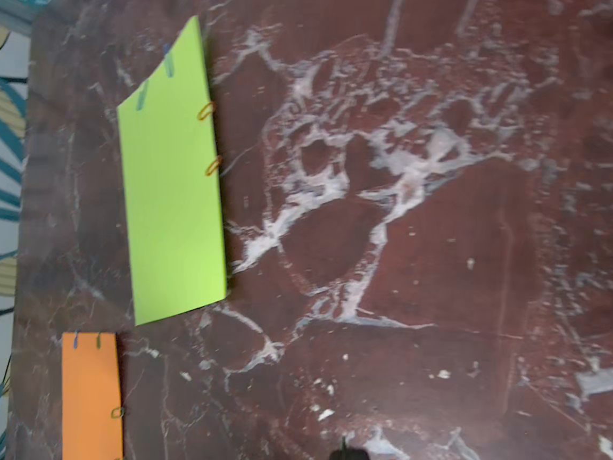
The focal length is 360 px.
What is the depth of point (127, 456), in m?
0.343
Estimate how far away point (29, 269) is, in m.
0.522
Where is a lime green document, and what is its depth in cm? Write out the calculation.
Location: (168, 142)
Endpoints: (160, 63), (182, 312)
Apparent size = √((182 − 160)² + (312 − 63)²) = 250 px
True size ≈ 21.1 cm
Distance from the camera = focal length × true size ÷ apparent size = 360 × 21.1 ÷ 250 = 30.4 cm
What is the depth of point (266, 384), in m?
0.240
